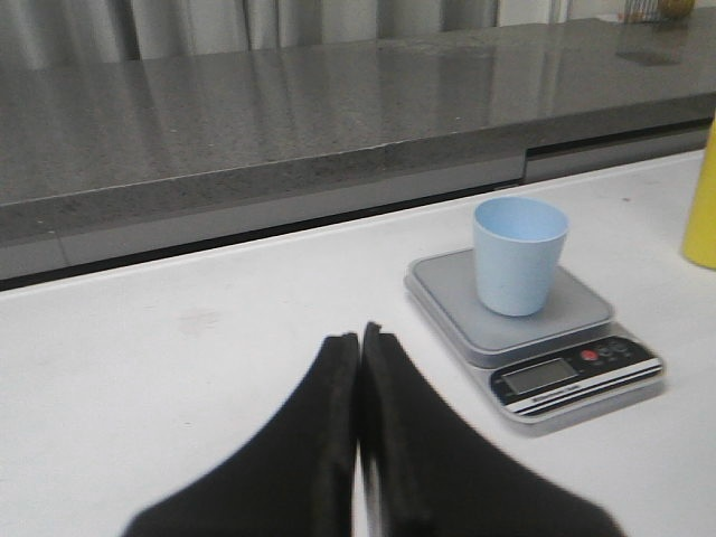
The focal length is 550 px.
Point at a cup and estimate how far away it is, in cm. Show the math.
Position in the image: (517, 255)
Opposite edges: (521, 197), (521, 316)
Span in the image = 316 - 197 = 119 px
True span ≈ 10.2 cm
Distance from the camera = focal length · true span / span in the image = 550 · 10.2 / 119 = 47.1 cm
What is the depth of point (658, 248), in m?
0.613
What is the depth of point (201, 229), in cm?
62.8
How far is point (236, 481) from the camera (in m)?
0.066
